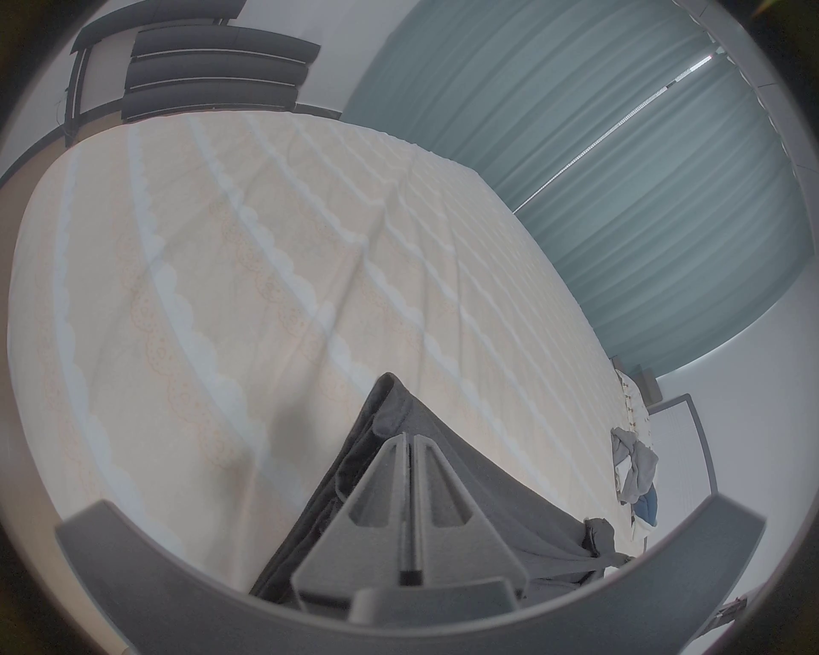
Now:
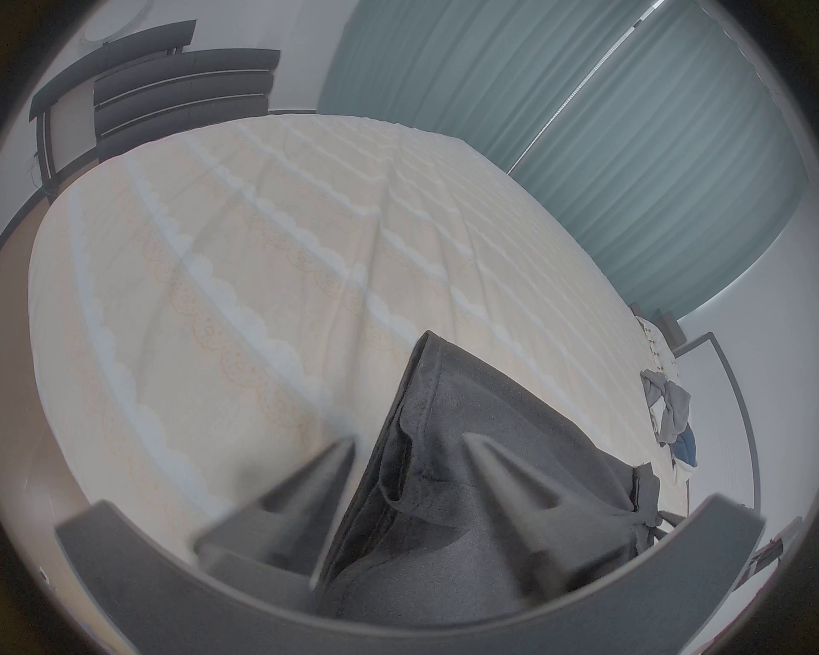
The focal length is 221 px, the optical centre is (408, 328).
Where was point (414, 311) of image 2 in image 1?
[379, 360]
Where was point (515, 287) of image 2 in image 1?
[495, 339]
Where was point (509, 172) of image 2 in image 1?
[516, 210]
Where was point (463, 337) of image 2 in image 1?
[426, 393]
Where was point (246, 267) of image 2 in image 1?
[210, 287]
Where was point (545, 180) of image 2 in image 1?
[551, 223]
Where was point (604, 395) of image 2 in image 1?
[568, 457]
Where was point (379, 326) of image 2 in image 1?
[336, 373]
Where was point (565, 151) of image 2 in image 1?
[574, 200]
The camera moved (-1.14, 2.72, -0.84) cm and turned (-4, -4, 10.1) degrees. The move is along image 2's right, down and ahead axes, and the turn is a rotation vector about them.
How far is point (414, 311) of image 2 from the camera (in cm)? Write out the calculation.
Match in image 1: (379, 360)
Lens distortion: small
Without the rotation = (379, 360) rotated by (4, 4, -10.1) degrees = (399, 347)
Disparity in y = 347 - 311 = 36 px
Pixels from centre = 347 - 328 = 19 px
Depth = (focal length * move down - pixels from centre * move ahead) / disparity = (221 * 2.72 - 19 * (-0.84)) / 36 = (601.12 - (-15.96)) / 36 = 617.08 / 36 = 17.1 cm
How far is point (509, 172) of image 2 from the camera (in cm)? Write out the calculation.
Match in image 1: (516, 210)
Lens distortion: too large to triangulate
Estimated depth ≈ 111.9 cm
